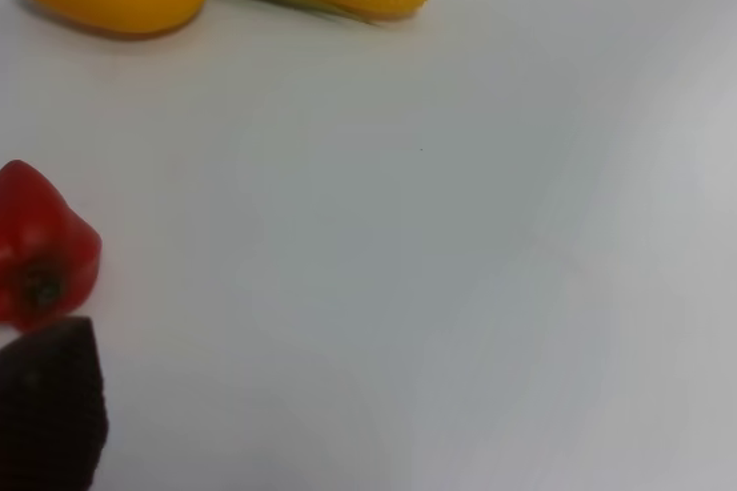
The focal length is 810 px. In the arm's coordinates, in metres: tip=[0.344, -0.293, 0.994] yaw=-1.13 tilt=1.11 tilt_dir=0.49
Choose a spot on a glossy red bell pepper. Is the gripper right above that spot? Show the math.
Glossy red bell pepper: at (47, 248)
Where the gripper would land: below the image
Gap right in the image ≈ -0.173 m
Gap up in the image ≈ 0.151 m
Image right, in the arm's axes = (cos(yaw), sin(yaw)) = (cos(-1.13), sin(-1.13)) = (0.427, -0.904)
Image up, in the arm's axes = (-sin(yaw), cos(yaw)) = (0.904, 0.427)
Move = gap right · image right + gap up · image up = -0.173 · (0.427, -0.904) + 0.151 · (0.904, 0.427) = (0.063, 0.221) m
Target = tip + move = (0.344, -0.293) + (0.063, 0.221) = (0.407, -0.072) m
Length of the move = √(0.063² + 0.221²) = 0.230 m
Lined up (within 0.02 m)? 0.230 ≥ 0.02, so no
